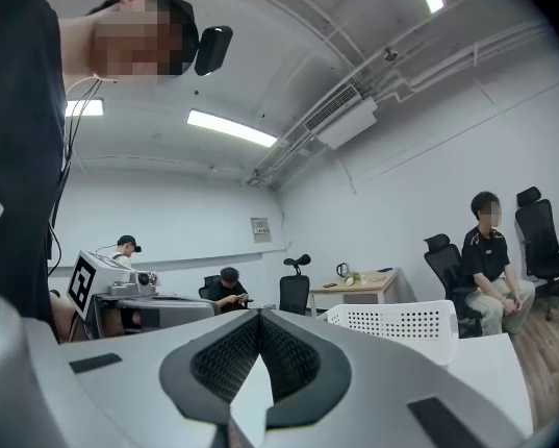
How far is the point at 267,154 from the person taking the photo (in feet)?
8.569

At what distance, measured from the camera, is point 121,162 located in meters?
1.708

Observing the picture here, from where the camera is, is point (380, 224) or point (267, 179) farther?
point (267, 179)

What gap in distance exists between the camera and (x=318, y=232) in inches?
122.92

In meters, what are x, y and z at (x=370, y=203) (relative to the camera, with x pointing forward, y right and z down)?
(2.403, 1.476, -0.333)

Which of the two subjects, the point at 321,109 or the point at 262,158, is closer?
the point at 321,109

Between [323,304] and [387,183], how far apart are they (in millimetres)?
2557

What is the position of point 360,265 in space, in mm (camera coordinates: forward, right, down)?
(2476, 1375, 678)

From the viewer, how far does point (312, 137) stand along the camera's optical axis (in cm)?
255.5

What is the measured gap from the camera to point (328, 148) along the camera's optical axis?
2934 mm

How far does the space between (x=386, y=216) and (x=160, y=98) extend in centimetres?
358.2

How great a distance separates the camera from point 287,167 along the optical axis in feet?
11.851

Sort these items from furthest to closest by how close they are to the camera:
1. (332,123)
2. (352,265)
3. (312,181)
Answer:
(312,181), (352,265), (332,123)

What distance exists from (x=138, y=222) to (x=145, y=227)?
13.1 centimetres

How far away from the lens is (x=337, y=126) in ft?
6.892

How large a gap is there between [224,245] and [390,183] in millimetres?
2951

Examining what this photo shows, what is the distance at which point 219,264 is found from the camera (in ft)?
8.457
